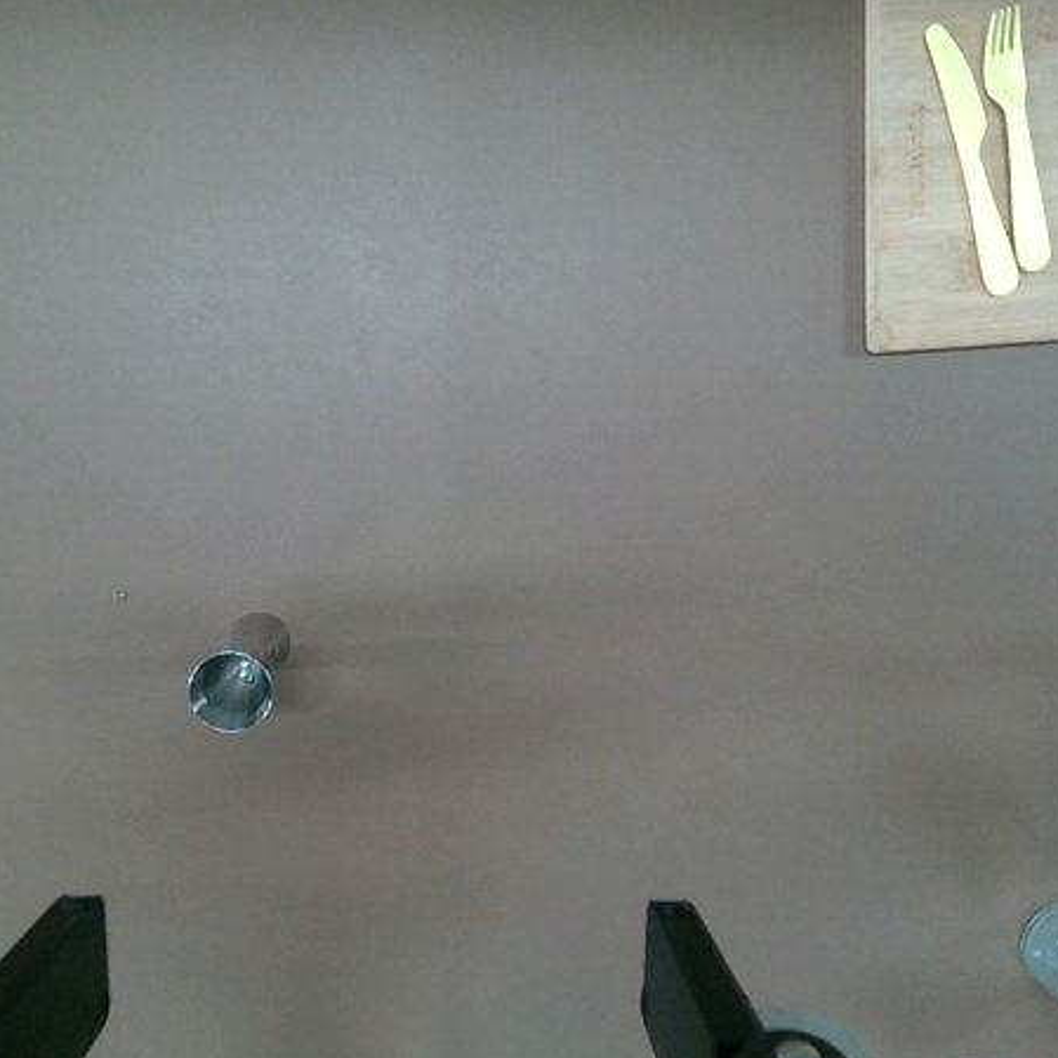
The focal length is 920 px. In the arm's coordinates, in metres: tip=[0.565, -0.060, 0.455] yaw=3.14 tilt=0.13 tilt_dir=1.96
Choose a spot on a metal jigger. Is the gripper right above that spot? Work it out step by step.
Metal jigger: at (229, 682)
Spot straight below the gripper: (389, 520)
Error right in the picture ≈ -0.102 m
Error up in the picture ≈ -0.090 m
Picture right, in the arm's axes = (cos(yaw), sin(yaw)) = (cos(3.14), sin(3.14)) = (-1.000, 0.002)
Picture up, in the arm's axes = (-sin(yaw), cos(yaw)) = (-0.002, -1.000)
Move = error right * picture right + error up * picture up = -0.102 * (-1.000, 0.002) + (-0.090) * (-0.002, -1.000) = (0.102, 0.090) m
Target = tip + move = (0.565, -0.060) + (0.102, 0.090) = (0.667, 0.030) m
Distance to move = sqrt(0.102^2 + 0.090^2) = 0.136 m
Lined up (within 0.02 m)? 0.136 >= 0.02, so no
